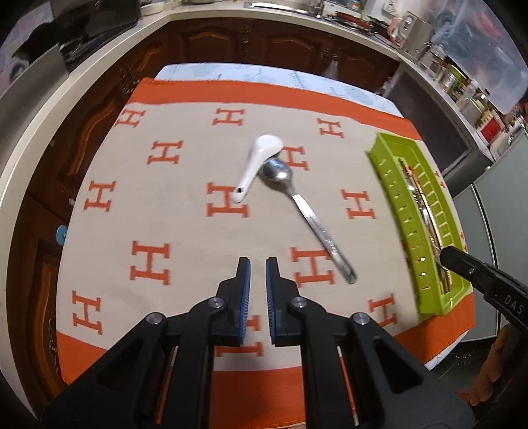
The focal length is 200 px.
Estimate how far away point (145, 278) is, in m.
0.178
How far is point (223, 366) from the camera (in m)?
0.148
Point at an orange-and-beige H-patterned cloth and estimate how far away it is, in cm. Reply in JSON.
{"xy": [156, 231], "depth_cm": 20.3}
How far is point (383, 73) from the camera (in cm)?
74.5
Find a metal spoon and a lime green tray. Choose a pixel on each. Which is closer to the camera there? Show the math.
Metal spoon: at (276, 172), depth ≈ 24.7 cm
Lime green tray: at (424, 274), depth ≈ 19.5 cm
Compare the depths: 19.5 < 24.7
Closer: lime green tray
